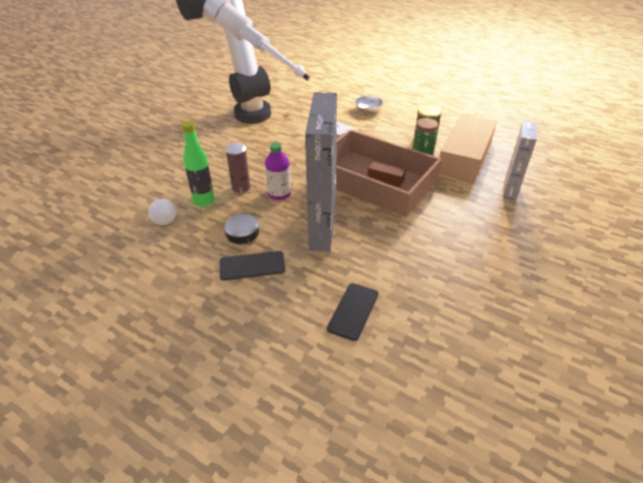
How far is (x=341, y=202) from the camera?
4.230 ft

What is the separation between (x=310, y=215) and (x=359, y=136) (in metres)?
0.459

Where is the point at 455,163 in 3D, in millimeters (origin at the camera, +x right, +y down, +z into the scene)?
(385, -223, 1350)

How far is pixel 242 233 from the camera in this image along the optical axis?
3.750ft

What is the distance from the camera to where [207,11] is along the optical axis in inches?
48.86

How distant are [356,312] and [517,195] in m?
0.606

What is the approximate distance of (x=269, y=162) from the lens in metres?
1.230

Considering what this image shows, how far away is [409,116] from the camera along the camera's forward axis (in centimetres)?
165.7

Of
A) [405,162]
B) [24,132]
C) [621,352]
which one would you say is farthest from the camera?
[24,132]

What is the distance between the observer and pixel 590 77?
1.888 metres

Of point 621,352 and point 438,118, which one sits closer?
point 621,352

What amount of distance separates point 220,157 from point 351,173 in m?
0.450

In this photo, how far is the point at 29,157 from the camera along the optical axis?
1468 millimetres

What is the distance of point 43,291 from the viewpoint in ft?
3.458

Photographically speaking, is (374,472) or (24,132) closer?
(374,472)

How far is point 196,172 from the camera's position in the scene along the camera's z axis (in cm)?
120.7

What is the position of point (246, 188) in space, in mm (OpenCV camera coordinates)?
(-209, -148, 1317)

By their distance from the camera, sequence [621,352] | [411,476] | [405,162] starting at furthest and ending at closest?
[405,162] → [621,352] → [411,476]

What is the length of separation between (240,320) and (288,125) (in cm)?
83.8

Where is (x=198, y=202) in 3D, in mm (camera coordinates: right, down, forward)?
(-332, -104, 1272)

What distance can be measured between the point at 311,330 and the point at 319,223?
0.833 feet

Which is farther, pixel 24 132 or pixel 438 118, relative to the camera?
pixel 24 132

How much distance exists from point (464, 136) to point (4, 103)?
5.390 feet
